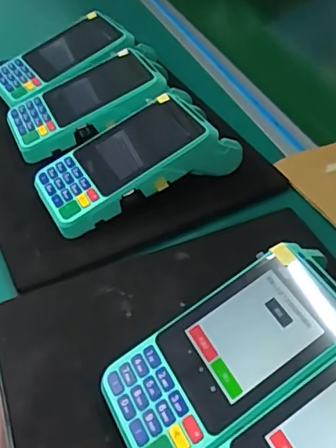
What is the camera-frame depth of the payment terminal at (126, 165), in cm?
42.3
